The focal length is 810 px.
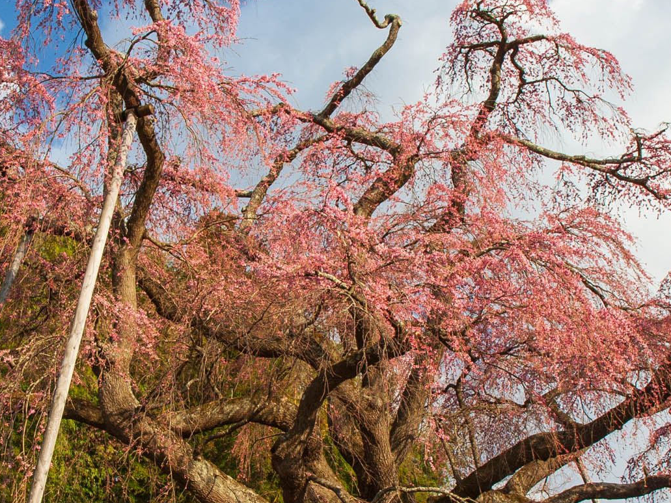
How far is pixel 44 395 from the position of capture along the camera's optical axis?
6782 millimetres

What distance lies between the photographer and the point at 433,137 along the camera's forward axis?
9.23 metres

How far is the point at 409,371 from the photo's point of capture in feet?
27.1

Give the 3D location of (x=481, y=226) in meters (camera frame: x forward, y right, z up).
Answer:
(8.12, 1.45, 0.24)

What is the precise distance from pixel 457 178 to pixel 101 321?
4.10 m

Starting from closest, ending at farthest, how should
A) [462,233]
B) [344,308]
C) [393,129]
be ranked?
[344,308] → [462,233] → [393,129]

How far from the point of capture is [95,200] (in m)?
8.44

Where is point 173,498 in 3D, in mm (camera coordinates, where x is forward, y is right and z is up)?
(8137, -1666, -2543)

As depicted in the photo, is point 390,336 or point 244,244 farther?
point 244,244

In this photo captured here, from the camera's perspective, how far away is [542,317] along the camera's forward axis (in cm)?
729

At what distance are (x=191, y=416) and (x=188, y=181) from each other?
2.74m

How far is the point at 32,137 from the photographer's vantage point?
788 centimetres

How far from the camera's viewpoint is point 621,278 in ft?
27.3

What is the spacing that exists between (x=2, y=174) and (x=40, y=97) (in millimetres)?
1103

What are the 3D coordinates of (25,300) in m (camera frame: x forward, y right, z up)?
(9.21, -3.60, -0.57)

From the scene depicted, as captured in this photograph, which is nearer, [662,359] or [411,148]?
[662,359]

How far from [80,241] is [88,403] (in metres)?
1.92

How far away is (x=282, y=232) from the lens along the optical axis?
8314 mm

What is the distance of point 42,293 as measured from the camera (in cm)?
905

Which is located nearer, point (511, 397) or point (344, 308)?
point (344, 308)

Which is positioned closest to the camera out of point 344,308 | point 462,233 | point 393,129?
point 344,308

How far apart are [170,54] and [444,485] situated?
21.4 feet

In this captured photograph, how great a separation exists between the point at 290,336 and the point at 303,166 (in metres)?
3.08
